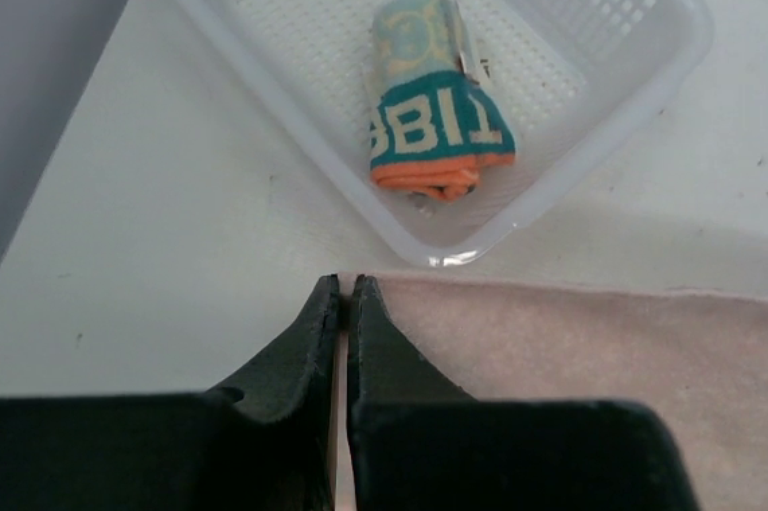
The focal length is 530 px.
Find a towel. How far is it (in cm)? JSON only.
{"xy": [440, 131], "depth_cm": 35.4}
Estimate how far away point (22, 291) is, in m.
0.393
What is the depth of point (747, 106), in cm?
43.2
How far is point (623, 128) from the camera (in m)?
0.315
